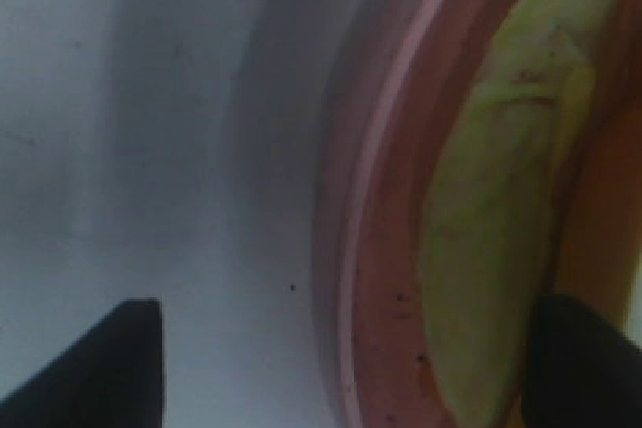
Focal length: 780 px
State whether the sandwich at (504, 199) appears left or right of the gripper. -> Right.
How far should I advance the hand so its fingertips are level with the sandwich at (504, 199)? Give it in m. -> 0.046 meters.
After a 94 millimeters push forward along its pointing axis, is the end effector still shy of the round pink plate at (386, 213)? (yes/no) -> No.
